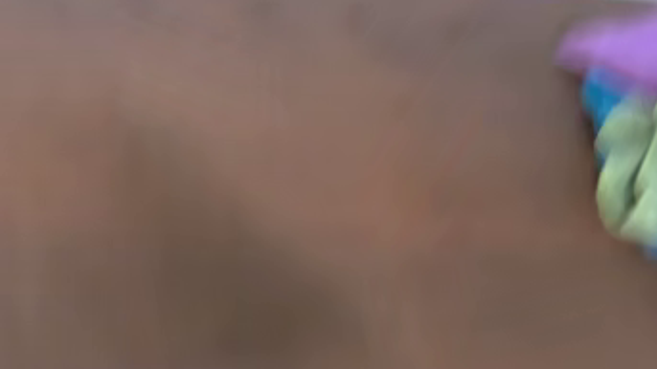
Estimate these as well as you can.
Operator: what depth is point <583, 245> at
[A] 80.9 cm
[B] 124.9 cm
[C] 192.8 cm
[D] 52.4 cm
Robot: [D]
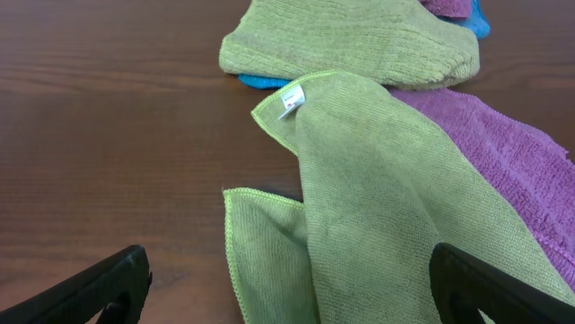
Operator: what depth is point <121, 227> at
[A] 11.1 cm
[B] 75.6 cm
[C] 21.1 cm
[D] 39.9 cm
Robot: [C]
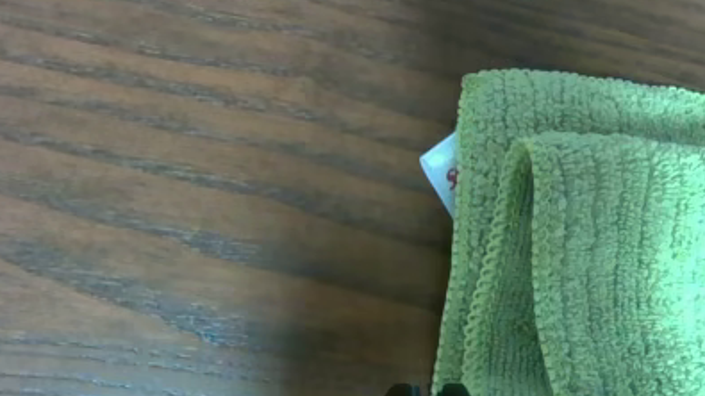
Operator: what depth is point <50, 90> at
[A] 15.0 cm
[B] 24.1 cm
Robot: [A]
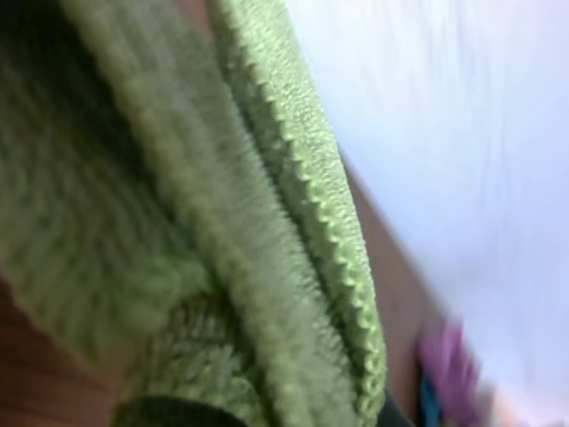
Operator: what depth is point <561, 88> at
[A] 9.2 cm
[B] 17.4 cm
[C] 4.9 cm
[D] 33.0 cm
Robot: [D]
